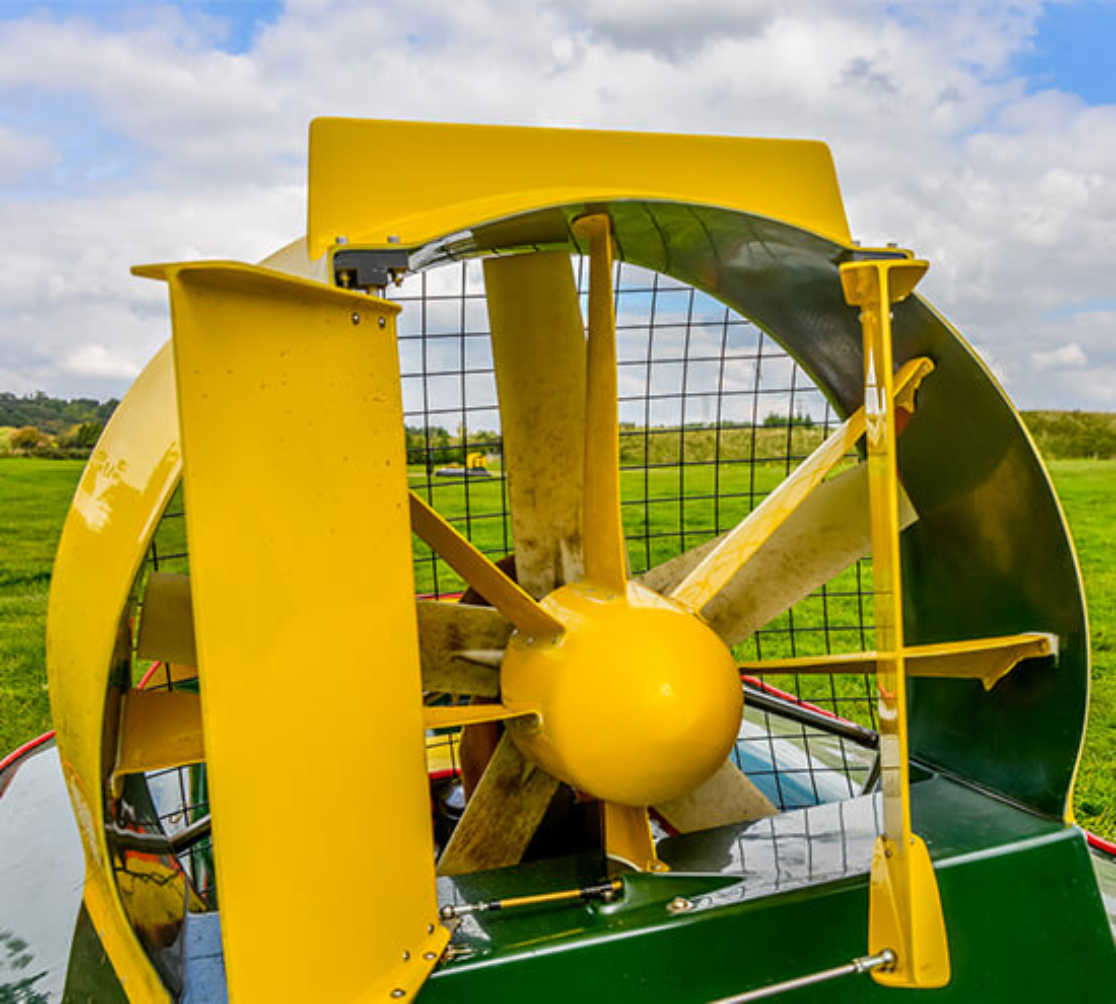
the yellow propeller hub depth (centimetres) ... 119
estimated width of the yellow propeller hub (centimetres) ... 21
